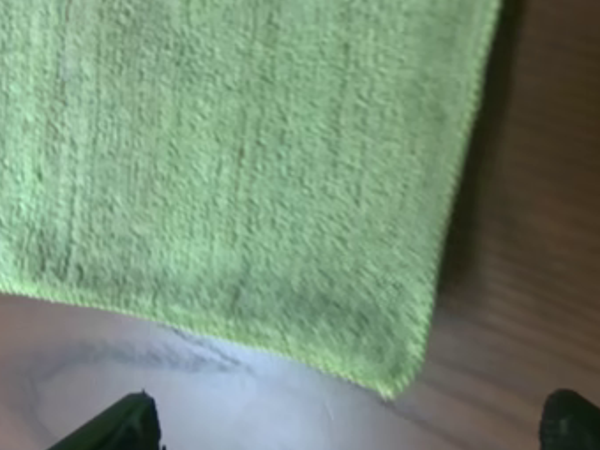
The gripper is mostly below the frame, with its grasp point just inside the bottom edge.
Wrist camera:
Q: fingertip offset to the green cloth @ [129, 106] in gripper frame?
left by 0.070 m, up by 0.029 m and forward by 0.113 m

